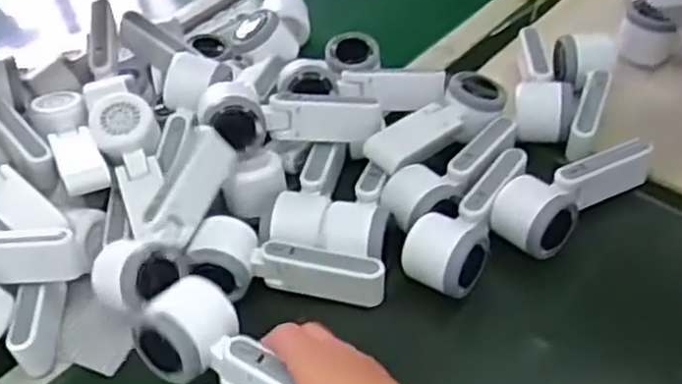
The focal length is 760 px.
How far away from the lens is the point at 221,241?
2.085 feet

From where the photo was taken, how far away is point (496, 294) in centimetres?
63.5

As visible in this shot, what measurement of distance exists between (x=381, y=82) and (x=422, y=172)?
13.1cm

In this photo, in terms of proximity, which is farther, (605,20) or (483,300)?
(605,20)

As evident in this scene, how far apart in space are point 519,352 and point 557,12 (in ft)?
1.54

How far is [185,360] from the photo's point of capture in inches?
19.54

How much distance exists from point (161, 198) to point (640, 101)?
52.8 centimetres

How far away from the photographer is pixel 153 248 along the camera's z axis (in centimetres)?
58.7

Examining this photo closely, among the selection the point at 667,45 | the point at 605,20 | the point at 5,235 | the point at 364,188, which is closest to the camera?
the point at 5,235

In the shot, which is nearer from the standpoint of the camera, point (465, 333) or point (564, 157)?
point (465, 333)

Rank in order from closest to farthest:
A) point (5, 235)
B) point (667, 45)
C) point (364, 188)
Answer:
1. point (5, 235)
2. point (364, 188)
3. point (667, 45)

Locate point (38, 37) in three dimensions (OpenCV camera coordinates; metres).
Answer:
(-0.763, -0.388, 1.951)

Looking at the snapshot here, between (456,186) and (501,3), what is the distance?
0.37m

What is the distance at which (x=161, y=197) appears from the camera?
616 millimetres

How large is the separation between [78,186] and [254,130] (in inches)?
6.36

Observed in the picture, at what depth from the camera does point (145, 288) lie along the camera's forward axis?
0.56 m

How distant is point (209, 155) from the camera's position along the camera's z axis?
0.64m

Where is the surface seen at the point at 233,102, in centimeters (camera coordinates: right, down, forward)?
(-9.5, -7.9, 67.8)

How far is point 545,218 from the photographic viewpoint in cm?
61.7

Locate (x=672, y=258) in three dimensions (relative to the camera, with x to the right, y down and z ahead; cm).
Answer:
(27.6, 5.6, 62.9)

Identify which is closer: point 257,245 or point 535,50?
point 257,245

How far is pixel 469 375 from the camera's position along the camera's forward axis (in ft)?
2.02

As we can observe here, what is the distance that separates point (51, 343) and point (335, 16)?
0.71 m
